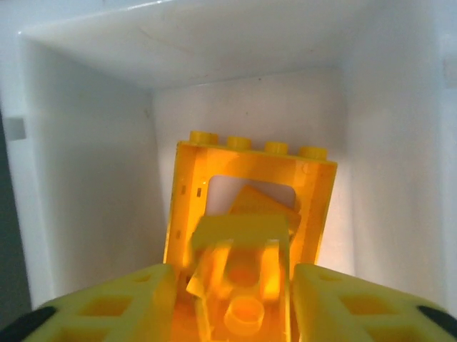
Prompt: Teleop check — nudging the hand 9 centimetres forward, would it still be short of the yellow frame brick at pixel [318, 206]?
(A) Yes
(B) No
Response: B

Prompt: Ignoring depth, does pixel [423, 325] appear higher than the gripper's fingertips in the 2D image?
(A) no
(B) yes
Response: A

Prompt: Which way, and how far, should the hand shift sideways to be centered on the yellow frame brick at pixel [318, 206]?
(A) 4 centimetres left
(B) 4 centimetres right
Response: B

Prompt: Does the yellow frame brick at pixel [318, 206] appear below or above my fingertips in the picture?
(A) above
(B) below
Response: A

